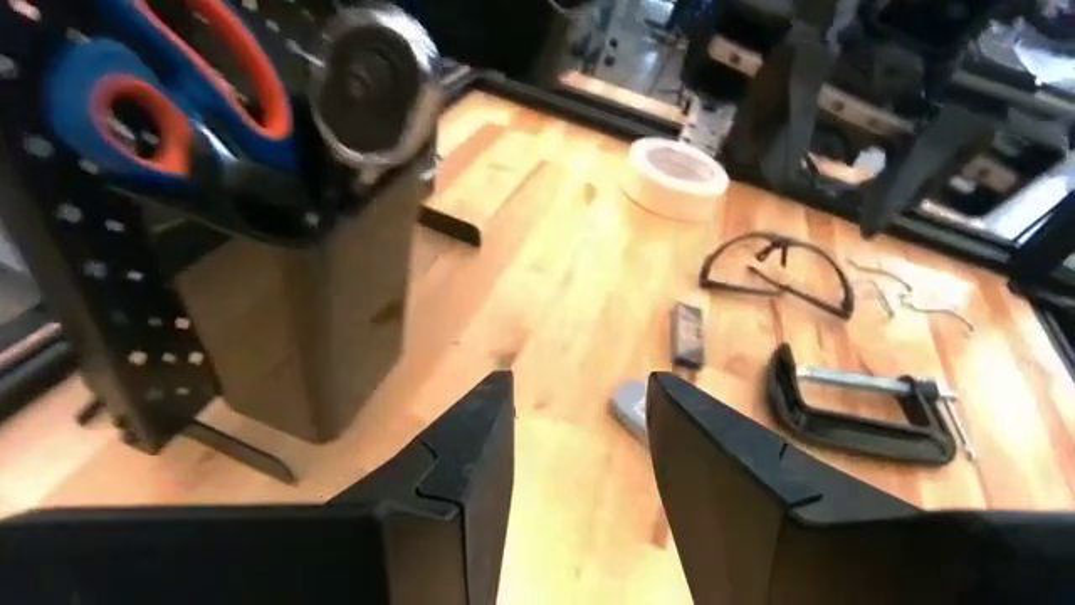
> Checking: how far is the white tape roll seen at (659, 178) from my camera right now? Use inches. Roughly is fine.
The camera is 23 in from the white tape roll seen at (659, 178).
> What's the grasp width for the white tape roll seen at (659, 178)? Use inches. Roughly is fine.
My estimate is 4 in.
